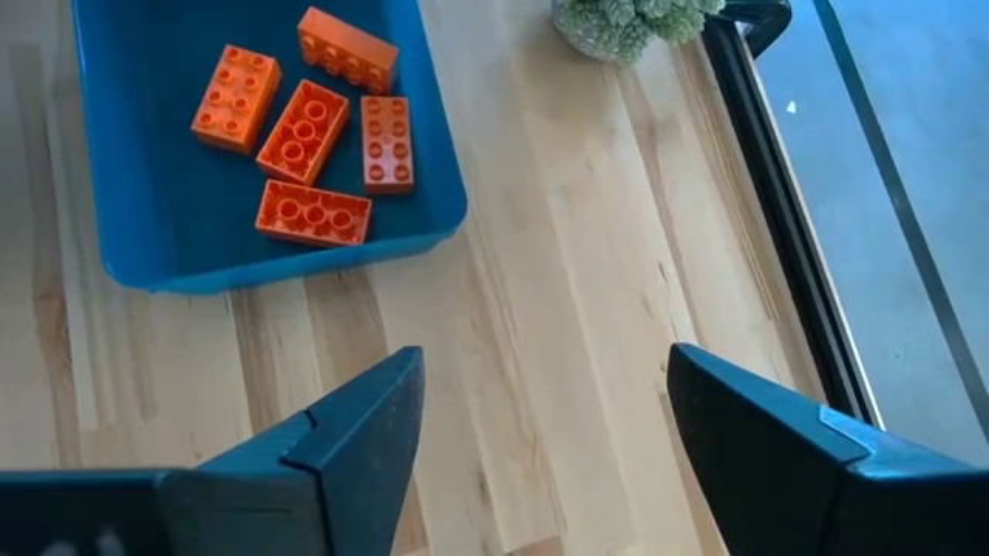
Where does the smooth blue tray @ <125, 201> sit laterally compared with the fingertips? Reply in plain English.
Approximately 21.8 centimeters left.
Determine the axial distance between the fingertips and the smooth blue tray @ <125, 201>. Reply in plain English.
17.3 centimeters or so.
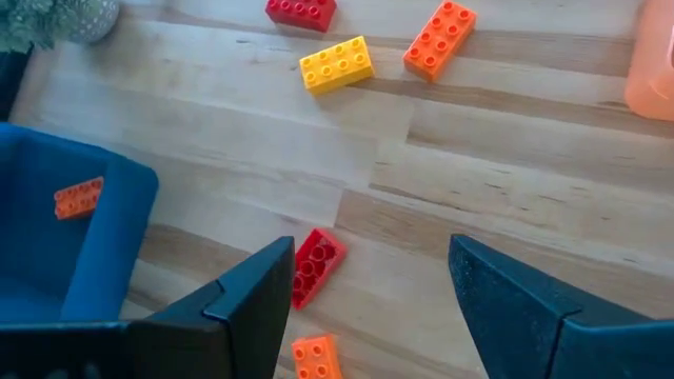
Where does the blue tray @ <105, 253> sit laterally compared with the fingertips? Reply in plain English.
Approximately 23.7 centimeters left.
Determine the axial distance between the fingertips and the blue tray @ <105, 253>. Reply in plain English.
18.2 centimeters or so.
